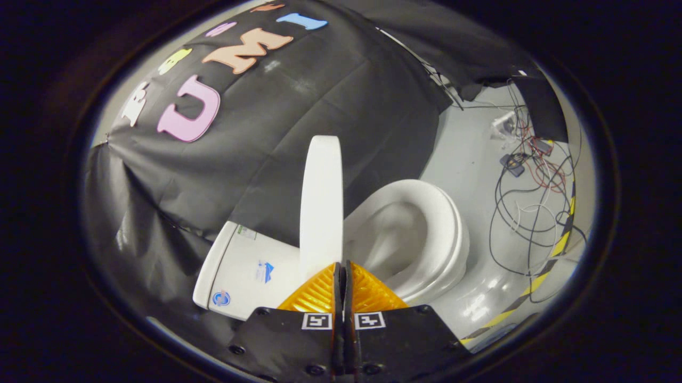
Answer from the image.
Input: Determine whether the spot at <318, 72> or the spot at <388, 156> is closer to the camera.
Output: The spot at <318, 72>
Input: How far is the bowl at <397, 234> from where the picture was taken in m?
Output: 0.391 m
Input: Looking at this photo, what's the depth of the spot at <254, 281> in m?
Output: 0.345 m
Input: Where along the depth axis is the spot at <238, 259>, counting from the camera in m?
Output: 0.366 m
